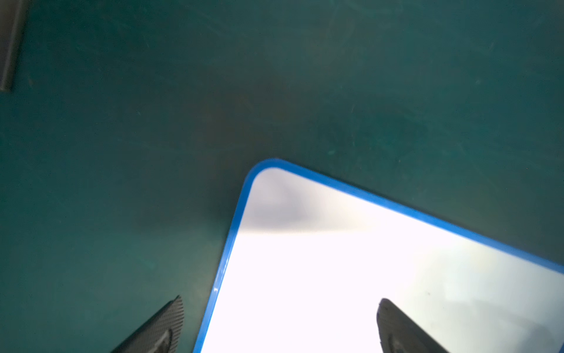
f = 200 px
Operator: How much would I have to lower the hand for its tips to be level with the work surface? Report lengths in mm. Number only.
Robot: 50
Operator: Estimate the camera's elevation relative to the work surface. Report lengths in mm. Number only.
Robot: 138
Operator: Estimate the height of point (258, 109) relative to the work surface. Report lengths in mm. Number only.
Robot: 0
